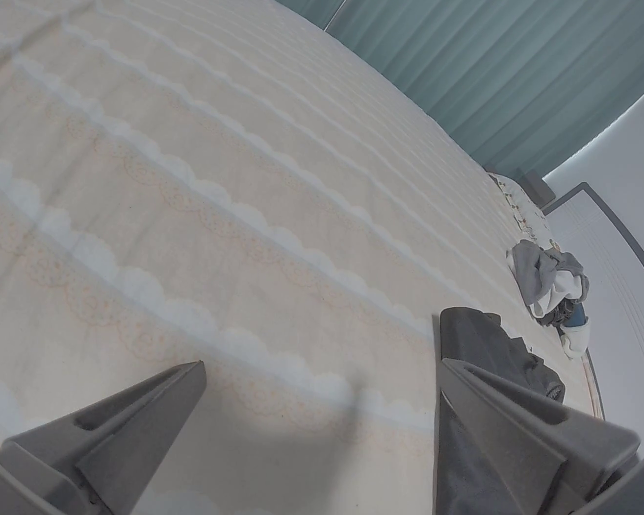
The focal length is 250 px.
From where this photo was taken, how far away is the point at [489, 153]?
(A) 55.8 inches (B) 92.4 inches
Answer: A
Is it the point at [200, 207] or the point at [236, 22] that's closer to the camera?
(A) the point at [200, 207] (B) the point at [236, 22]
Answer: A
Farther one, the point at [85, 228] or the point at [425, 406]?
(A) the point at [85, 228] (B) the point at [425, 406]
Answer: B
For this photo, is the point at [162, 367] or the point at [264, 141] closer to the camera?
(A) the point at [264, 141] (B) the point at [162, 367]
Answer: B
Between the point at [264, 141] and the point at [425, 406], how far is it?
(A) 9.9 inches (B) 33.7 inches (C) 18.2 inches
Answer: A
